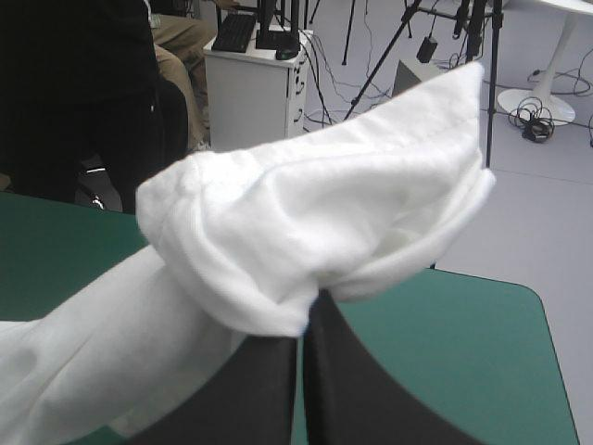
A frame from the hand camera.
From this vantage point, how far off is point <60, 72>, in meters? -> Looks like 0.95 m.
Find the depth of point <254, 265>. Measure in meters. -> Looks like 0.10 m.
For this image, determine the depth of point <576, 249>. Measure in meters. -> I'd say 2.02 m.
